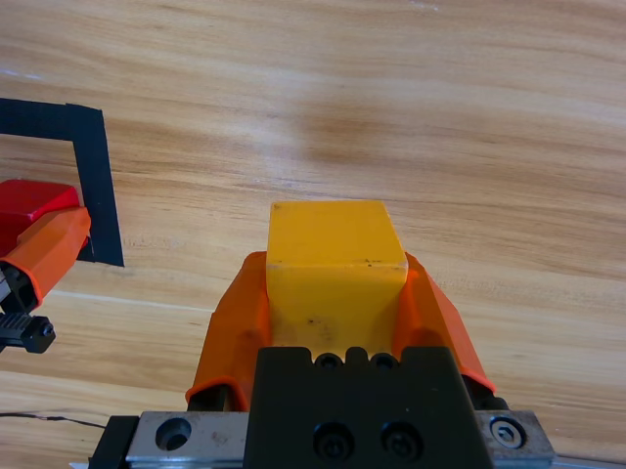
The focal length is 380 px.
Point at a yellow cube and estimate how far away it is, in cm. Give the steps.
Pixel: (337, 264)
Edges: (267, 278), (405, 278)
Apparent size = 405 - 267 = 138 px
Real size ≈ 4.2 cm
Depth = focal length · real size / apparent size = 380 · 4.2 / 138 = 11.6 cm
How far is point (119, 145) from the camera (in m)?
0.216
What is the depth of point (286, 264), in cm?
11.5
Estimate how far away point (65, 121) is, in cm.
21.1
